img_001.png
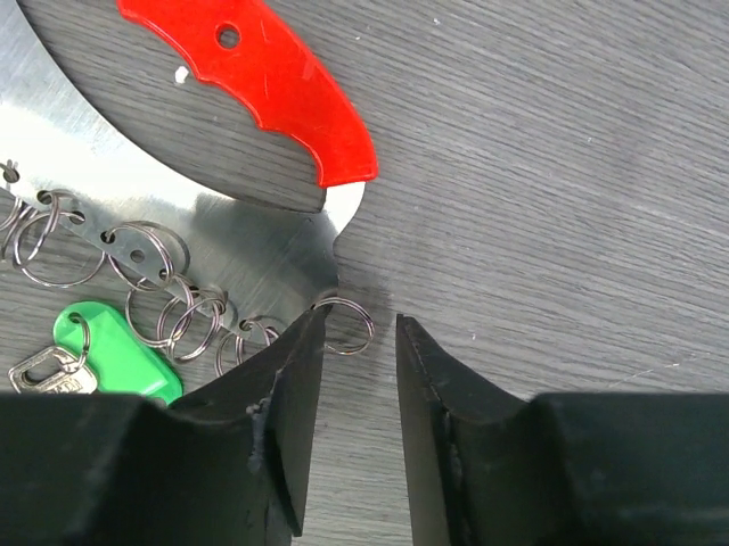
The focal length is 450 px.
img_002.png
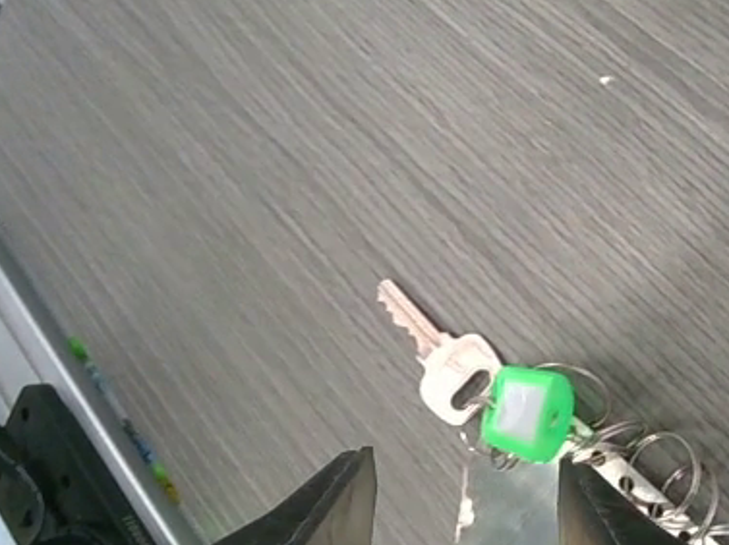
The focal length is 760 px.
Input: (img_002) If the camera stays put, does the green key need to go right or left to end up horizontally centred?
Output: left
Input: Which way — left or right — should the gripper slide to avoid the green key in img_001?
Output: right
